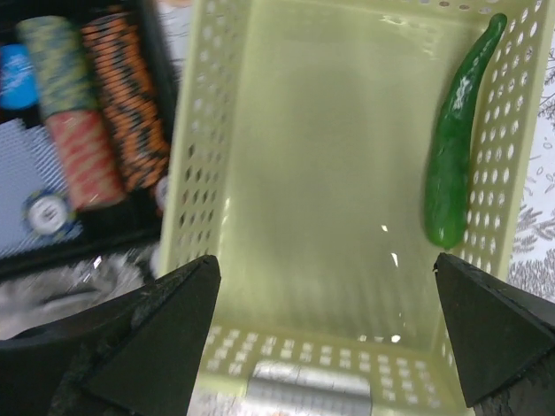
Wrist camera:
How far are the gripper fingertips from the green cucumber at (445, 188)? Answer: Approx. 16.4 cm.
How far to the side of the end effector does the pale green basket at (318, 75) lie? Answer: 0.8 cm left.
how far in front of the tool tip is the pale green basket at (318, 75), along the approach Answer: Approx. 19.9 cm.
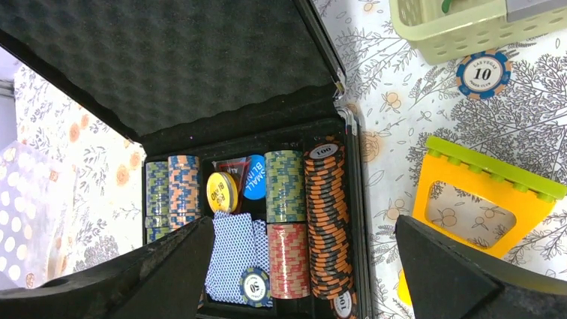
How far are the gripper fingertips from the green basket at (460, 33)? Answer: Approx. 18.1 cm.
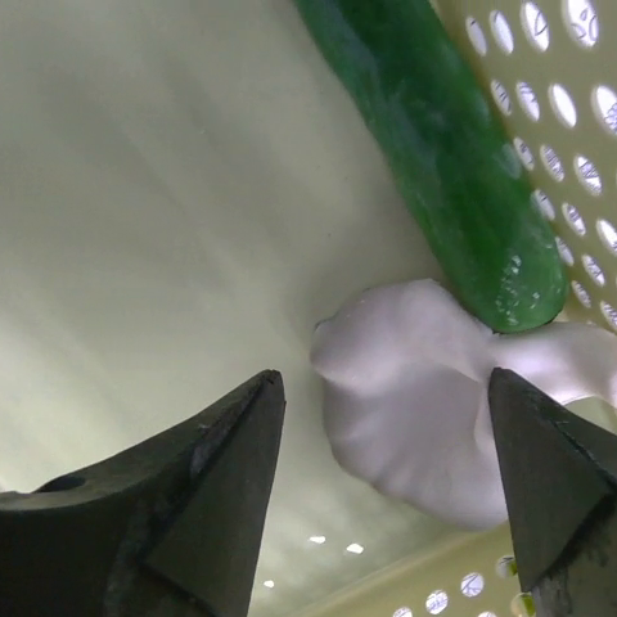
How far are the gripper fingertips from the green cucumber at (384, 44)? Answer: Approx. 8.3 cm.
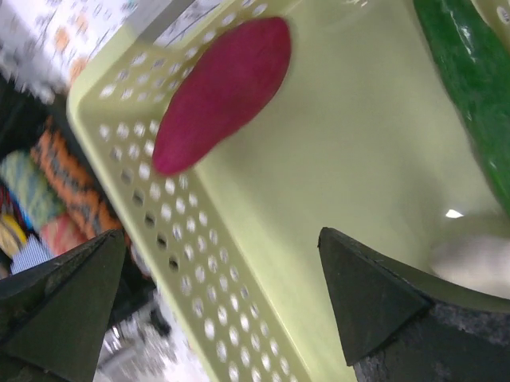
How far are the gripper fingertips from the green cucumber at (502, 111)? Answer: Approx. 14.3 cm.
